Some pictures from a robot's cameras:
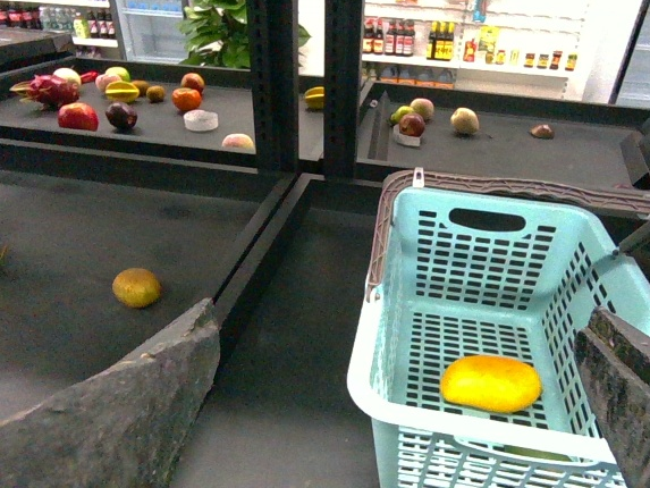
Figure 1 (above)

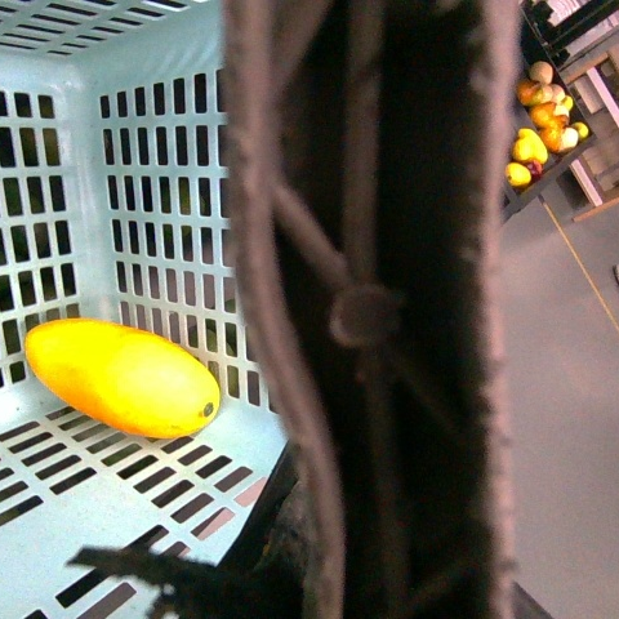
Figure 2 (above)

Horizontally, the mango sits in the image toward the left.
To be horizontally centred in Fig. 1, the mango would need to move left.
